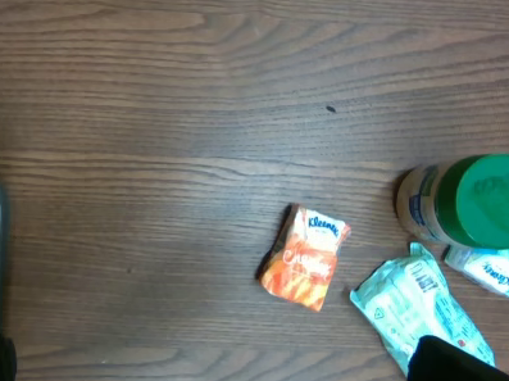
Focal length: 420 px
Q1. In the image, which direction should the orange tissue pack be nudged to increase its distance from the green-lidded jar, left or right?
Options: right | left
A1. left

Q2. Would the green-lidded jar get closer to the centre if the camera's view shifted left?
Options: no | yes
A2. no

